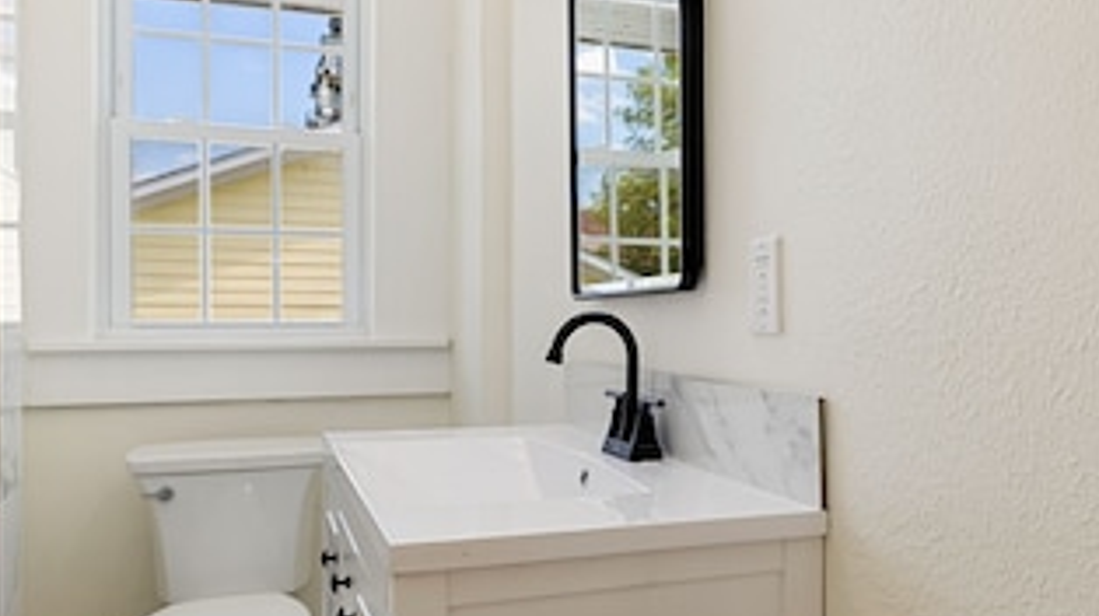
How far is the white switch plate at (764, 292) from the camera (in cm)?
132.0
